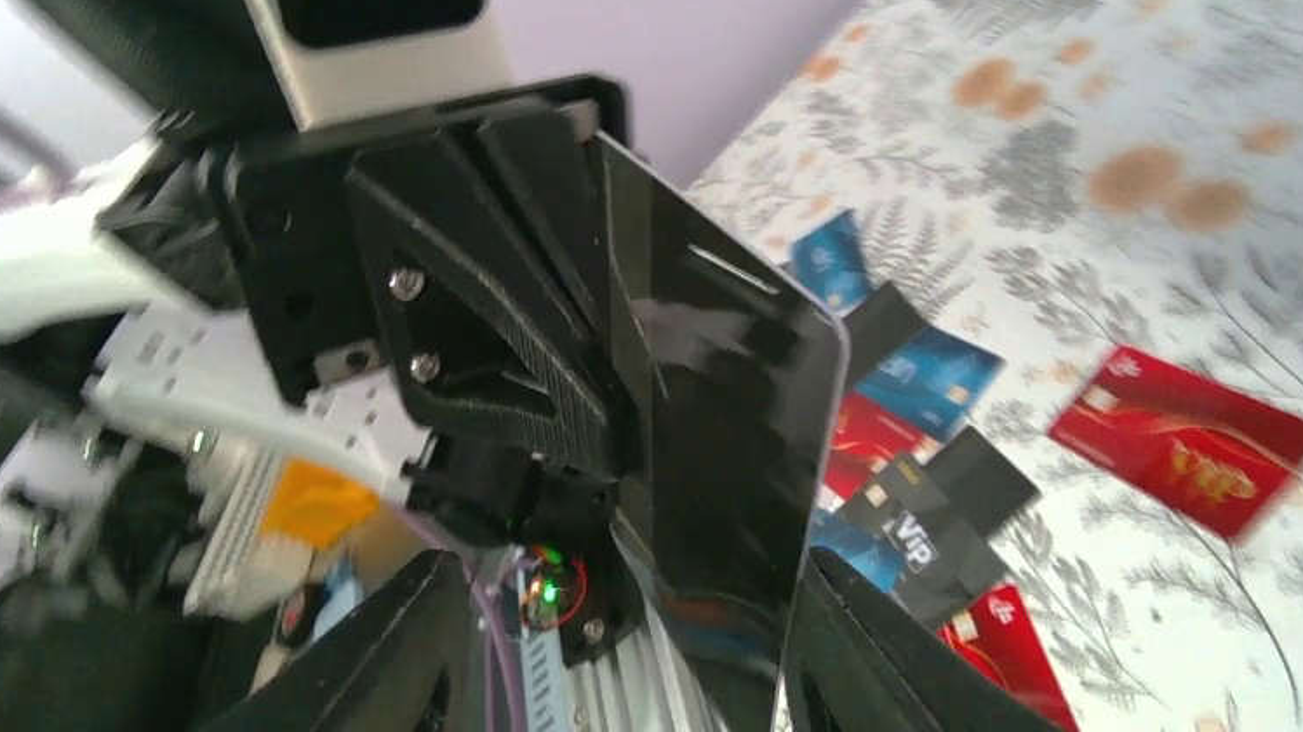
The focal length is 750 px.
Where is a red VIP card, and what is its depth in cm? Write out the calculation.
Location: (1213, 449)
Edge pixels: (1154, 495), (1218, 384)
Apparent size = sqrt((1218 - 1154)**2 + (495 - 384)**2) = 128 px
Real size ~ 5.3 cm
Depth = focal length * real size / apparent size = 750 * 5.3 / 128 = 31.1 cm
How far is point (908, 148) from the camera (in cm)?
51.3
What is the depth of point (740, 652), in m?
0.11
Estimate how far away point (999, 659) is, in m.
0.31
